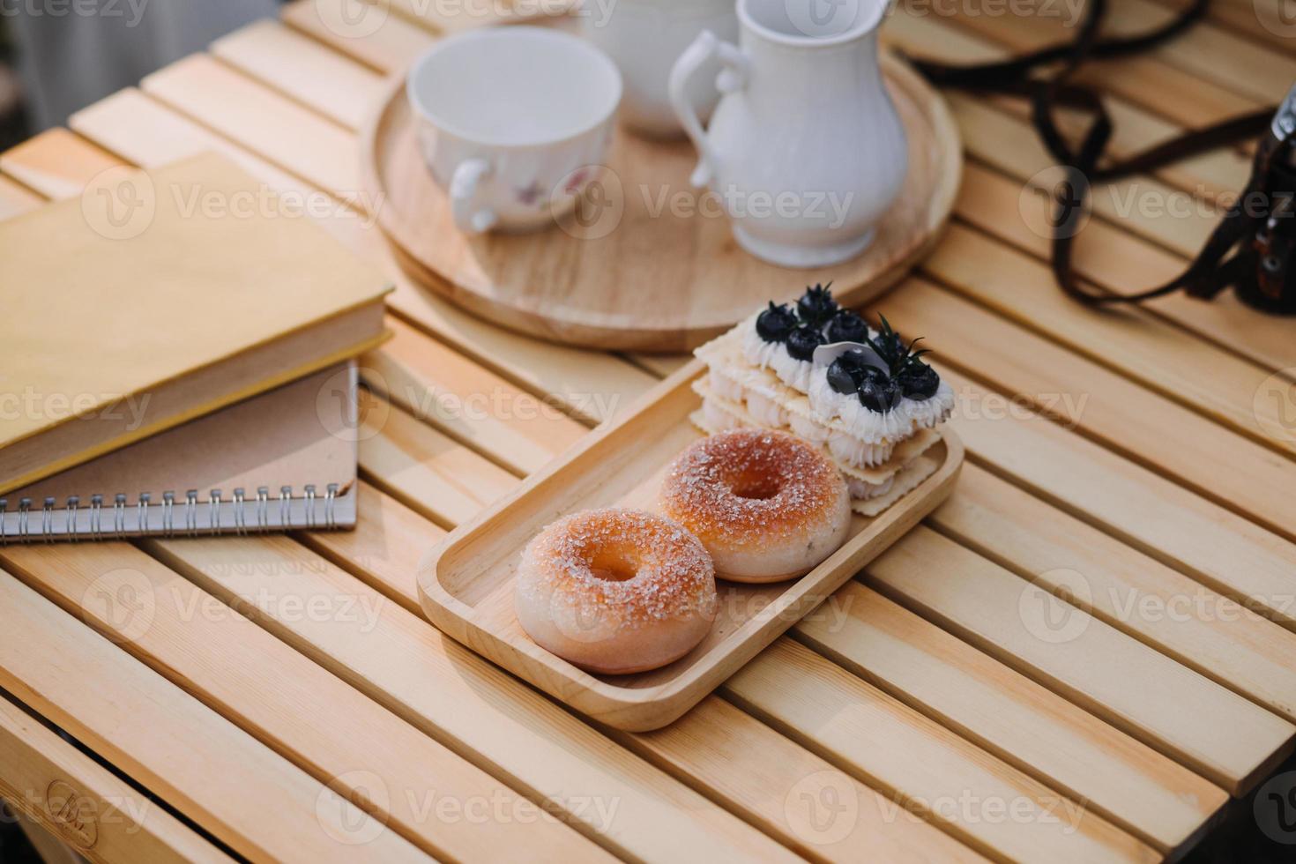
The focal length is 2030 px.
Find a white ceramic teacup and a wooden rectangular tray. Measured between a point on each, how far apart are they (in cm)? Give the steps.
White ceramic teacup: at (512, 122), depth ≈ 97.7 cm
Wooden rectangular tray: at (633, 482), depth ≈ 83.2 cm
Difference across the image ≈ 17.9 cm
Depth difference = 97.7 − 83.2 = 14.5 cm
Distance = √(difference across the image² + depth difference²) = √(17.9² + 14.5²) = 23.0 cm
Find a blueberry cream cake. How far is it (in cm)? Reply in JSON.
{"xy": [831, 391], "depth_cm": 80.0}
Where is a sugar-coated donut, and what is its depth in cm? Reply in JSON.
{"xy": [614, 590], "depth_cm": 73.9}
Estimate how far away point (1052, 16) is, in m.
1.111
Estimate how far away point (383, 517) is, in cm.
82.7
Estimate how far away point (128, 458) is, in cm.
82.6
